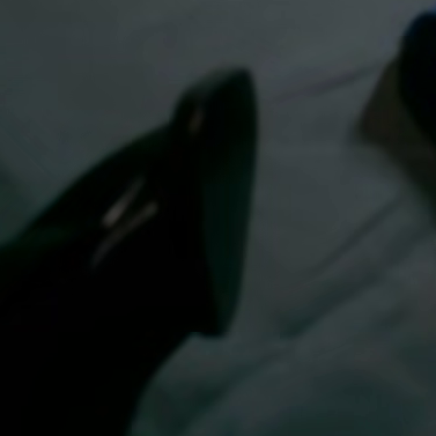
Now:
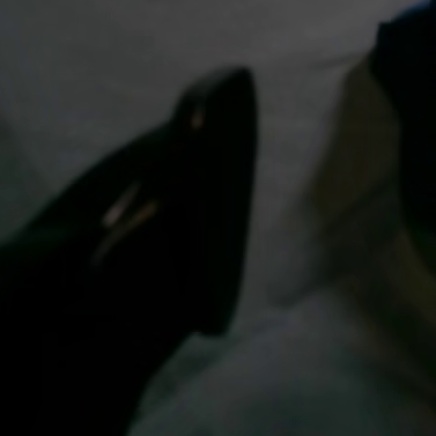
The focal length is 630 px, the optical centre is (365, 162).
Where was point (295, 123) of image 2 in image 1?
[299, 148]
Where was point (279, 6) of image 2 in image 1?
[277, 28]
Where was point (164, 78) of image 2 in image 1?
[163, 111]
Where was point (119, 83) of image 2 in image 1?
[118, 121]
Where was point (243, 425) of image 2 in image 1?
out of view
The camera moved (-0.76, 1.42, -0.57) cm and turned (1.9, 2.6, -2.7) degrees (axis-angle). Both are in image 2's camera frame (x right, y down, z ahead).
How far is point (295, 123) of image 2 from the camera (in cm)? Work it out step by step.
In image 1: (299, 148)
Lens distortion: small
Corrected for the turn = (299, 148) rotated by (-1.9, -2.6, 2.7) degrees = (270, 165)
Shift in y = 165 - 123 = 42 px
Pixels from centre = 165 - 162 = 3 px
Depth = (focal length * move down - pixels from centre * move ahead) / shift = (630 * 1.42 - 3 * (-0.57)) / 42 = (894.6 - (-1.71)) / 42 = 896.31 / 42 = 21.3 cm
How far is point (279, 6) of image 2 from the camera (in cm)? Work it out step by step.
In image 1: (277, 28)
Lens distortion: small
Corrected for the turn = (277, 28) rotated by (-1.9, -2.6, 2.7) degrees = (254, 44)
Shift in y = 44 - 6 = 38 px
Pixels from centre = 44 - 162 = -118 px
Depth = (focal length * move down - pixels from centre * move ahead) / shift = (630 * 1.42 - (-118) * (-0.57)) / 38 = (894.6 - 67.26) / 38 = 827.34 / 38 = 21.8 cm
